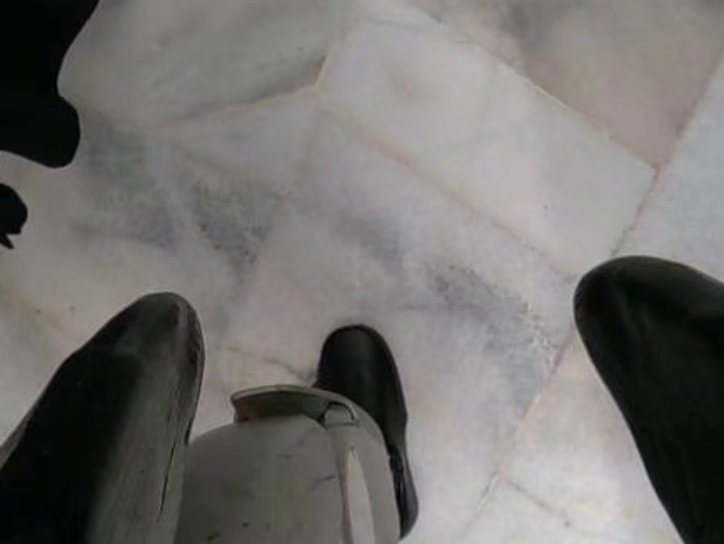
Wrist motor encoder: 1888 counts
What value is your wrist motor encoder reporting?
1888 counts
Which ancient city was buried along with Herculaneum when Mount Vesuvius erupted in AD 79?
Pompeii
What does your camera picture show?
It shows a view looking down at a pale stone-tiled floor, with a dark shoe, a whitish rounded object and dark gripper-like fingers in the foreground.
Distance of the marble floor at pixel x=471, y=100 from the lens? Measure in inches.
24.8 inches
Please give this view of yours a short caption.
Black shoe on pale marble-like tiles
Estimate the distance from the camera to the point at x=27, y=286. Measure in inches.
26.4 inches
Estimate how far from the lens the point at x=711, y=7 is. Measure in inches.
24.2 inches
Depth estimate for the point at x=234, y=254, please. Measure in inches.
25.5 inches
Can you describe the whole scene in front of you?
The view looks down on a floor of pale, marble-like tiles with grey veining and thin, brownish joints. Near the bottom, a black shoe is partly hidden by a worn, whitish rounded object. Dark, tapering shapes rise on both sides, and more black shapes appear at the upper left.
